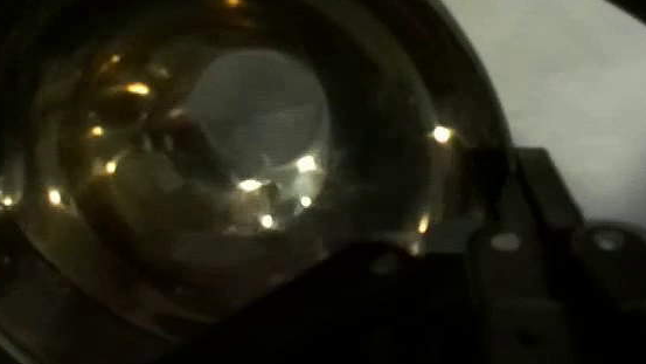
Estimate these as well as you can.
Pixel [58, 273] appears at a camera distance of 204 millimeters.
The white napkin at [574, 60] appears at a camera distance of 212 millimeters.
The shiny metal bowl at [248, 261] appears at a camera distance of 214 millimeters.
